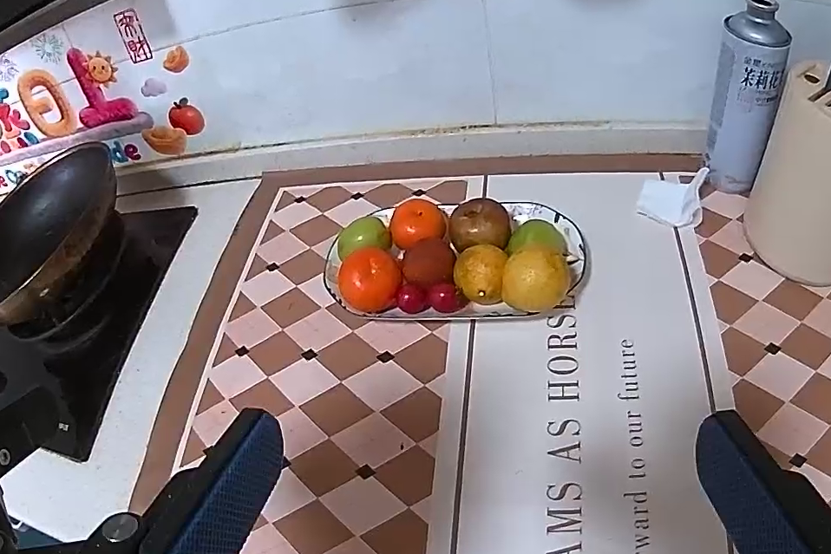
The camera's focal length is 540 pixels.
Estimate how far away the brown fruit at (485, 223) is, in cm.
54.8
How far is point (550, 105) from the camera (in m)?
0.650
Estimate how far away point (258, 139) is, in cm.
70.4
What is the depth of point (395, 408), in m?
0.477
